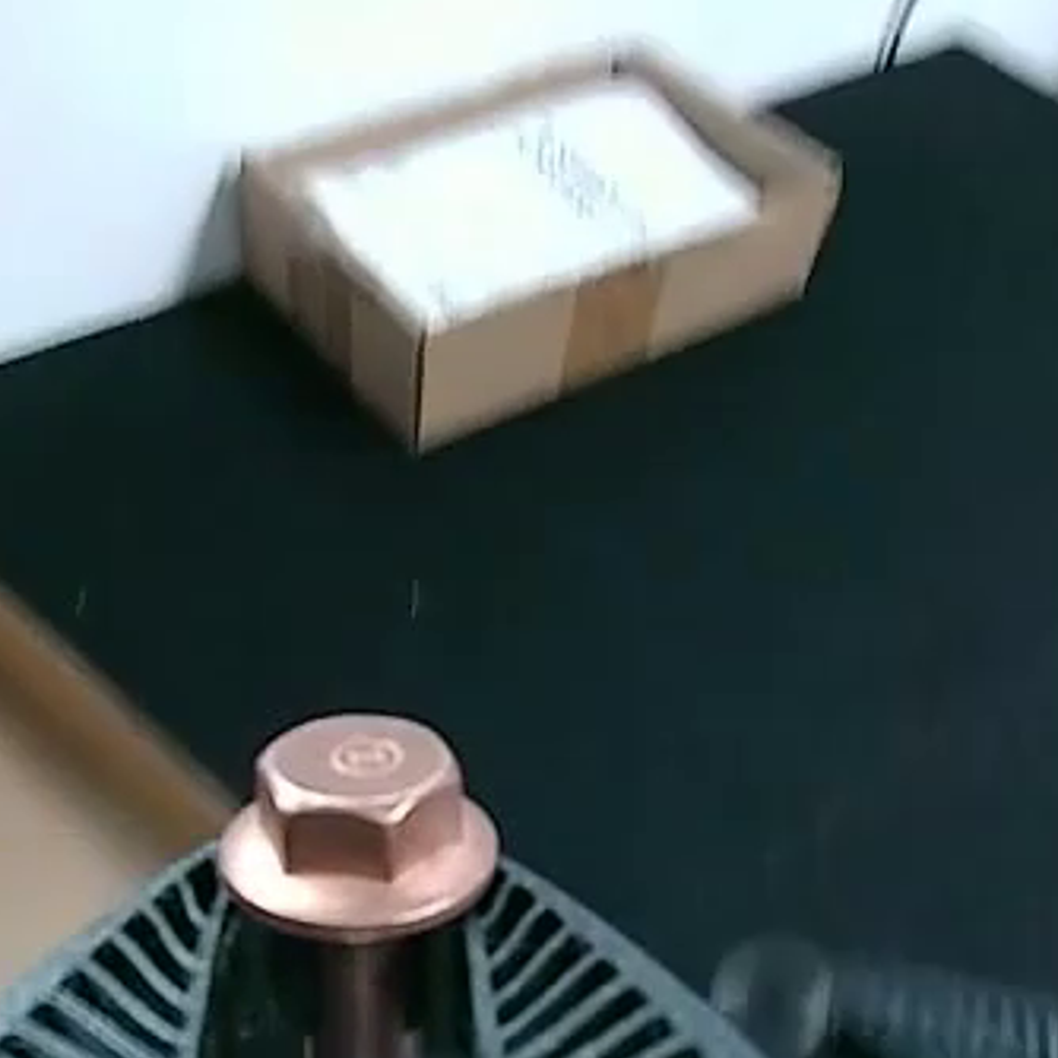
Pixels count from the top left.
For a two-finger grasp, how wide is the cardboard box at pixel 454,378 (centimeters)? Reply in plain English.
The estimated width of the cardboard box at pixel 454,378 is 11.1cm.

